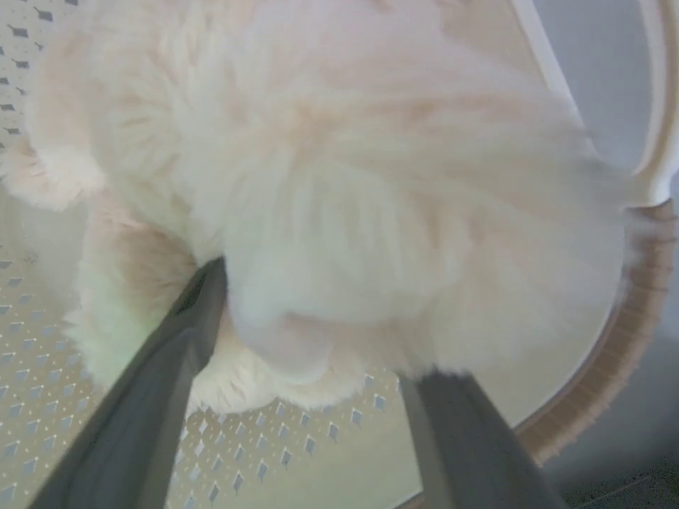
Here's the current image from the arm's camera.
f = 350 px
[INFO] camera-to-spot at pixel column 35, row 300 distance: 200 mm.
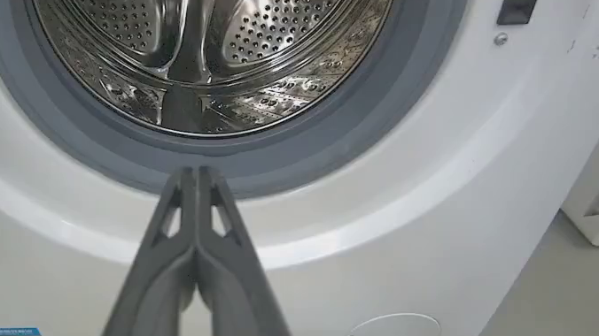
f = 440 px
[INFO] camera-to-spot at pixel column 456, row 80 distance: 363 mm.
